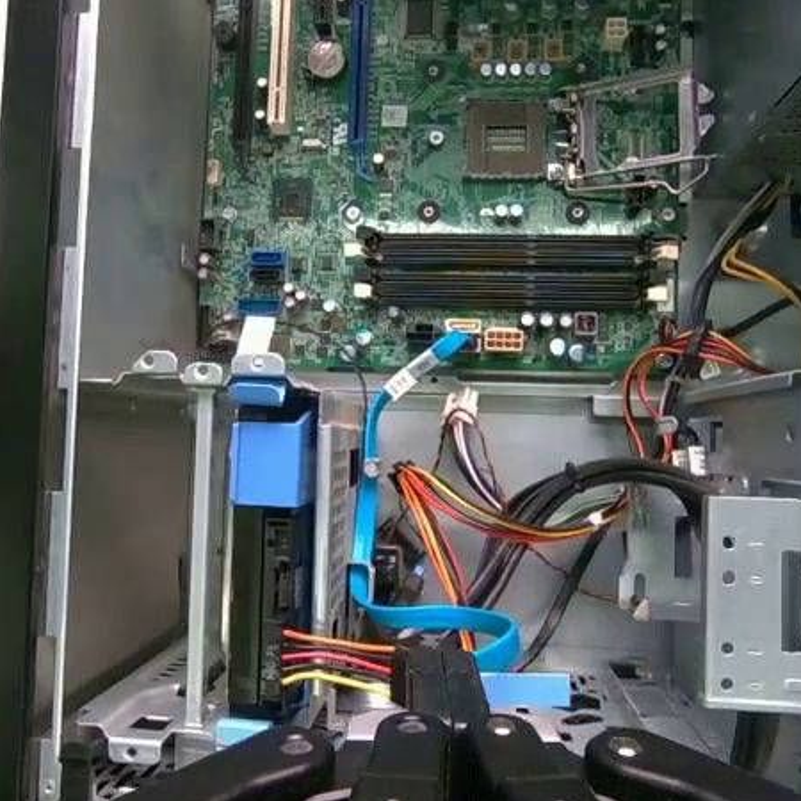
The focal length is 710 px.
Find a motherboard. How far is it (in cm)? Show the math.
Location: (453, 146)
Opposite edges: (207, 164), (700, 171)
Size in the image = √((700 − 207)² + (171 − 164)²) = 493 px
Real size ≈ 24.6 cm
Distance = focal length × real size / size in the image = 710 × 24.6 / 493 = 35.4 cm
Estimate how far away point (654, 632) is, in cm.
35.2
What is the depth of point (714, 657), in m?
0.199
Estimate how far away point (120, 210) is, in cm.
29.1
